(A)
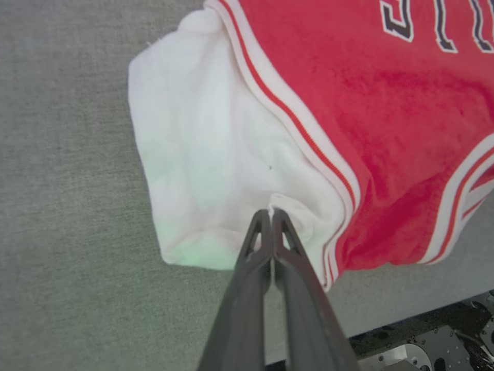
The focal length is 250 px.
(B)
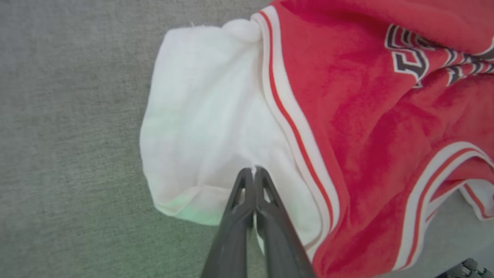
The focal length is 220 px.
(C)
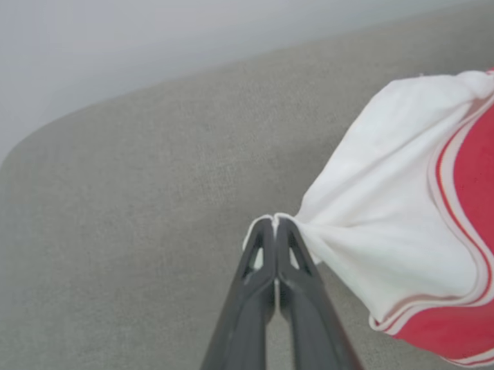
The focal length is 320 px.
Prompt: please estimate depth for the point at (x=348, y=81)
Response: 35.1 cm, roughly.

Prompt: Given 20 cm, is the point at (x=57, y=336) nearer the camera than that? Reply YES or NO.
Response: NO.

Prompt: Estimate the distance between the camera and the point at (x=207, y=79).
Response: Around 39.6 cm.

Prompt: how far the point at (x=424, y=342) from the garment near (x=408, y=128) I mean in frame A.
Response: About 42.3 cm, straight-line.

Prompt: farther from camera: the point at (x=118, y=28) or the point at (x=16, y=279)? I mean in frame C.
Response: My answer is the point at (x=118, y=28).

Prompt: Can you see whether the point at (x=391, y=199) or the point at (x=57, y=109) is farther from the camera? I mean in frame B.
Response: It's the point at (x=391, y=199).

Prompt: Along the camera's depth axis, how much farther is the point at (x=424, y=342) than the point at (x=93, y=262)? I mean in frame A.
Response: The point at (x=424, y=342) is 25.1 cm farther back.

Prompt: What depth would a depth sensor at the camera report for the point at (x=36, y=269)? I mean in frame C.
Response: Estimated at 31.9 cm.

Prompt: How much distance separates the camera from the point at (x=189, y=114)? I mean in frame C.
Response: 37.5 cm.

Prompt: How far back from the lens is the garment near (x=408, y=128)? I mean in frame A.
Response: Its depth is about 13.2 cm.

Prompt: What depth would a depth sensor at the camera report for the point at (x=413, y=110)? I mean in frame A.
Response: Close to 13.4 cm.

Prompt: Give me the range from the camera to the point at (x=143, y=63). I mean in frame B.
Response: 11.1 cm or so.

